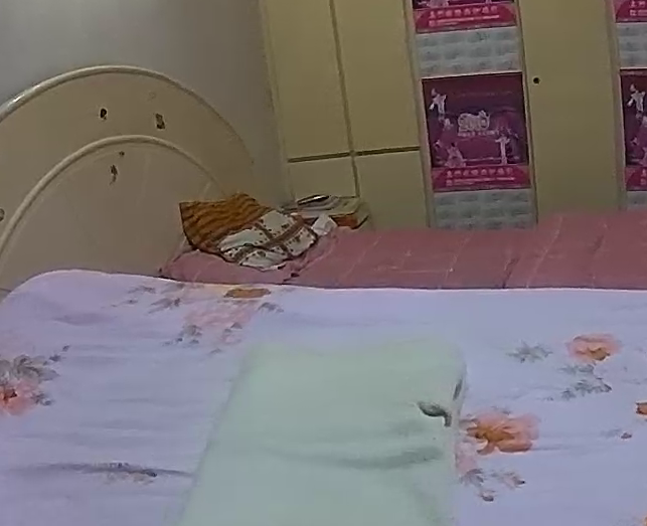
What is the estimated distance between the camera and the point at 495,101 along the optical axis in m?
2.76

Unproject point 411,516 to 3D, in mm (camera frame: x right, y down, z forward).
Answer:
(54, 156, 445)

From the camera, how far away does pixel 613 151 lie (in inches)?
104.97

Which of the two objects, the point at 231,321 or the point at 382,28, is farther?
the point at 382,28

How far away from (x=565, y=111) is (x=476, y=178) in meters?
0.44

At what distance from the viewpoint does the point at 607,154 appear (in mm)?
2680

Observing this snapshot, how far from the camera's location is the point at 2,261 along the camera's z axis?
1.54 metres

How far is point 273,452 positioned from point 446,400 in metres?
0.13

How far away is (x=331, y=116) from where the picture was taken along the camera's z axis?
2.98m

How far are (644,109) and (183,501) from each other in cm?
254.2

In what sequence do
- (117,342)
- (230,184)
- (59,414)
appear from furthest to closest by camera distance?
1. (230,184)
2. (117,342)
3. (59,414)

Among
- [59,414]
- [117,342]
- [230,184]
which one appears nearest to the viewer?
[59,414]

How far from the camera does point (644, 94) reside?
8.441 feet

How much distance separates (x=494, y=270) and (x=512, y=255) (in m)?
0.14

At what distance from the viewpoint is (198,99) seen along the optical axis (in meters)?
2.37

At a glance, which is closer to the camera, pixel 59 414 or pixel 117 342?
pixel 59 414

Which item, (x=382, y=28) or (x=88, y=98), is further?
(x=382, y=28)

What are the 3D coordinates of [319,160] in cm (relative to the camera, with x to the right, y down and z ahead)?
(-1.9, -41.9, 304.9)

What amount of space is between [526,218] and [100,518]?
2.54 meters

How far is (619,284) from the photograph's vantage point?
62.08 inches

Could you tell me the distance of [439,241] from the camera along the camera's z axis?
227.7 cm

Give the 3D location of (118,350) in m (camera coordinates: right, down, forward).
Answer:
(-0.229, 0.092, 0.814)

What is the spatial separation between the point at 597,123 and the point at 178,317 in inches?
87.42
